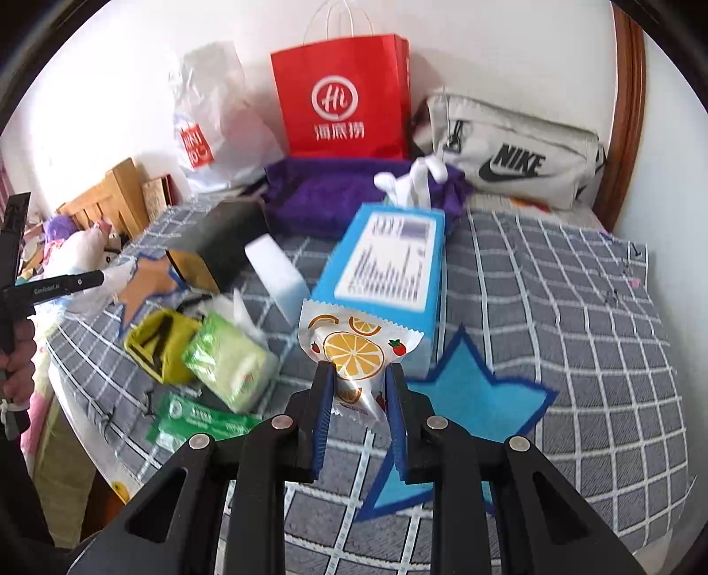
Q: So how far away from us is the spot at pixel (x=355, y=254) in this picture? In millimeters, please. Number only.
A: 219
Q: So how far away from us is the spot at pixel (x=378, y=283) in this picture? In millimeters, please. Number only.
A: 195
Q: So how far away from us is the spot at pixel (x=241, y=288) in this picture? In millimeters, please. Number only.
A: 287
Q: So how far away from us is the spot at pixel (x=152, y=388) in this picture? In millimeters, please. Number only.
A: 202
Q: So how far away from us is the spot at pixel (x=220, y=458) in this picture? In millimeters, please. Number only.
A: 61
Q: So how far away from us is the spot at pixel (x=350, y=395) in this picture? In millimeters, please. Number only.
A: 113
